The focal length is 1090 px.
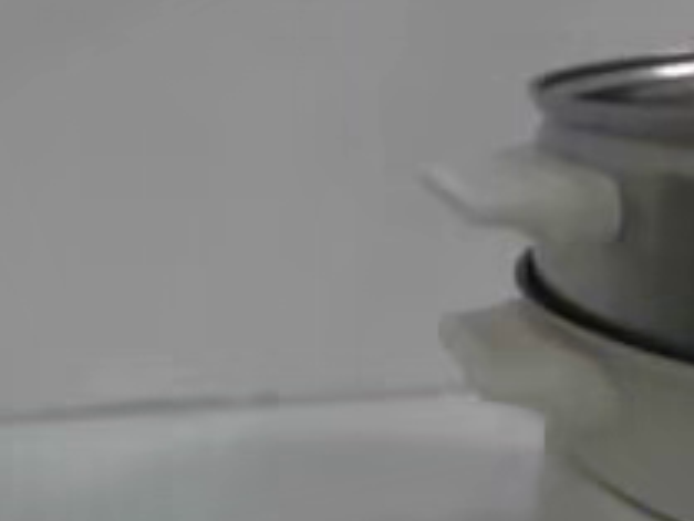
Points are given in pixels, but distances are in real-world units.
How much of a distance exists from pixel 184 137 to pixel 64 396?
0.184m

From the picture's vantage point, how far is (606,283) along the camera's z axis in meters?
0.377

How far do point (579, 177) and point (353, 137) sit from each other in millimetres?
330

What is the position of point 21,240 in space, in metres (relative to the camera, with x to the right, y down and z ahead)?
(-0.202, -0.014, 0.663)

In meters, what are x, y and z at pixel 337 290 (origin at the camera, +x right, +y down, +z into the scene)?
(-0.009, 0.019, 0.713)

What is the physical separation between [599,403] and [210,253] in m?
0.357

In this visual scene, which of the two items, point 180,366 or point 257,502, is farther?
point 180,366

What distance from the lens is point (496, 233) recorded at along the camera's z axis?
0.723 metres

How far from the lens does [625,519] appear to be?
385 mm

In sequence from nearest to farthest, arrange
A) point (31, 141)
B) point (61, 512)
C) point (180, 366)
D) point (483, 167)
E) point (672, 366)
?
point (672, 366)
point (483, 167)
point (61, 512)
point (31, 141)
point (180, 366)

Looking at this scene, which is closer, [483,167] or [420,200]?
[483,167]

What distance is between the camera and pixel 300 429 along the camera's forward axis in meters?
0.675

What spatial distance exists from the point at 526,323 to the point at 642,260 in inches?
2.37

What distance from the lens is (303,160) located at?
0.688 metres

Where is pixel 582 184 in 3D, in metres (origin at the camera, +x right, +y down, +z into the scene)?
(0.070, -0.023, 0.369)

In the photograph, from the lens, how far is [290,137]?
26.90 inches

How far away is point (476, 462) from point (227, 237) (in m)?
0.200

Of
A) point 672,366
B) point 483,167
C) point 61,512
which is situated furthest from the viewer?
point 61,512

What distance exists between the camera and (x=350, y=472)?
0.617 metres

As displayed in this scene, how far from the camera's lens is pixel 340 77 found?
681 millimetres

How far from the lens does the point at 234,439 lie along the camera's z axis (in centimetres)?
66.1

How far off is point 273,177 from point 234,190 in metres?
0.026
